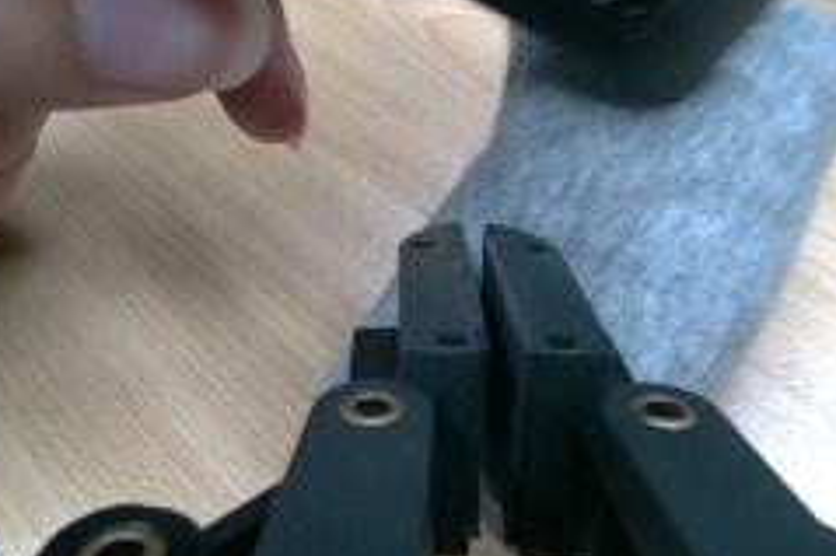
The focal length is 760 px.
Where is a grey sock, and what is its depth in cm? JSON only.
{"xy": [669, 190], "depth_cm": 10.2}
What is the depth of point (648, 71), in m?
0.097
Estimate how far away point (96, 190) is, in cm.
16.4
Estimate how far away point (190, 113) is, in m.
0.175
